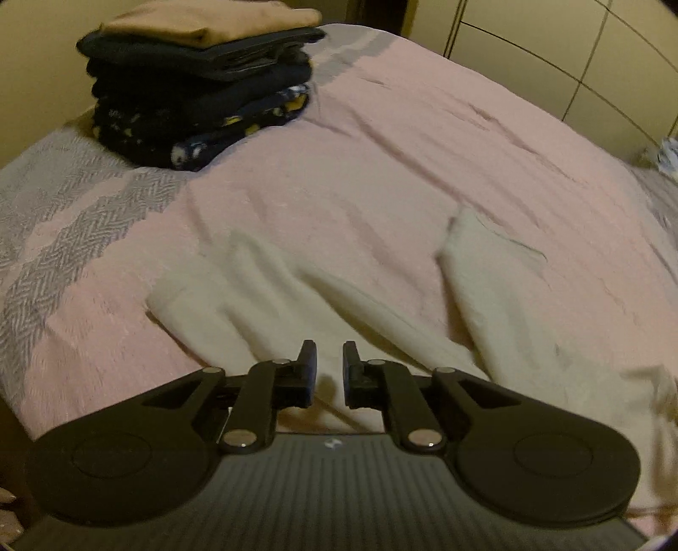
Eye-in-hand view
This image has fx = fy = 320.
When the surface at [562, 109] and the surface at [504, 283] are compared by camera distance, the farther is the surface at [562, 109].
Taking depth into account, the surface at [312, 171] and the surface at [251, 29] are 7.5 inches apart.
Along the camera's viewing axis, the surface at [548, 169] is 19.7 inches out.
